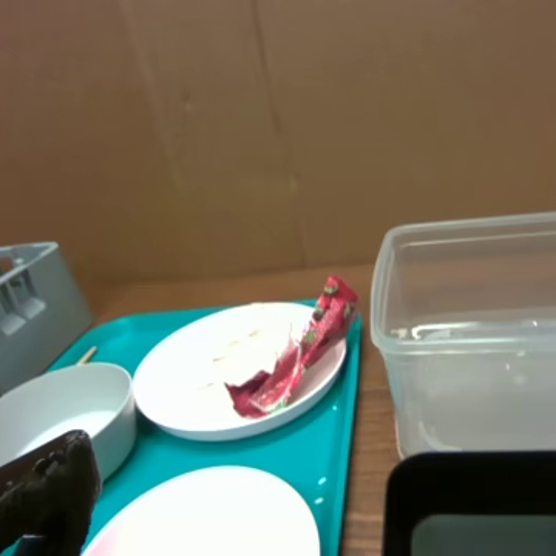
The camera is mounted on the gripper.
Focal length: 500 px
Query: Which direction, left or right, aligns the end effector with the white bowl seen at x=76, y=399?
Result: Left
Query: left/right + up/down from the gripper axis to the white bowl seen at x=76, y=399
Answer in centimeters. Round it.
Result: 22 centimeters left, 20 centimeters down
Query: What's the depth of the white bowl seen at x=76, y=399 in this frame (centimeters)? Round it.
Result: Roughly 42 centimeters
